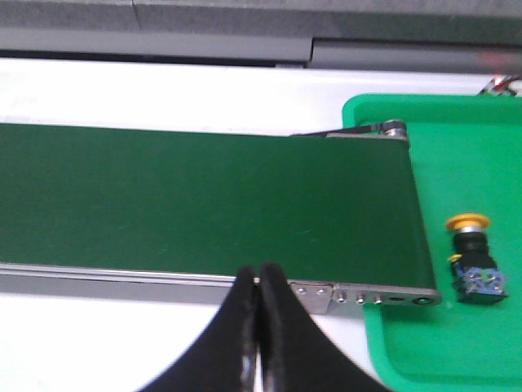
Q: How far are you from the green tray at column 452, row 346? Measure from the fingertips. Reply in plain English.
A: The distance separating the green tray at column 452, row 346 from the fingertips is 293mm.
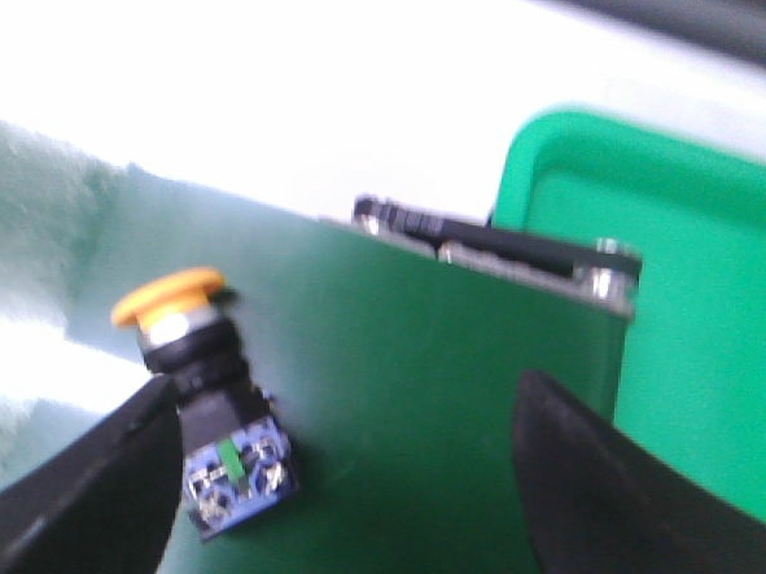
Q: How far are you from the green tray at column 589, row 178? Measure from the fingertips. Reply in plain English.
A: The distance separating the green tray at column 589, row 178 from the fingertips is 258mm.
